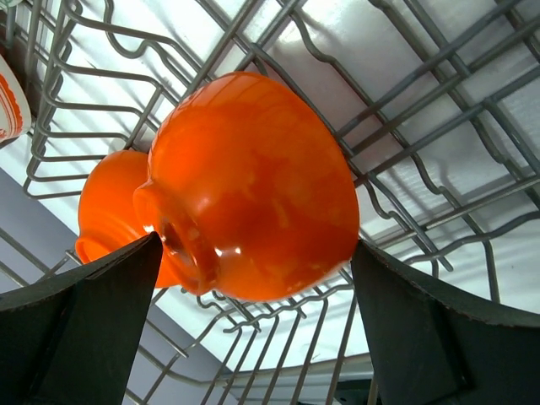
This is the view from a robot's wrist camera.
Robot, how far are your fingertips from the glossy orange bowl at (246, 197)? Something like 32 mm.
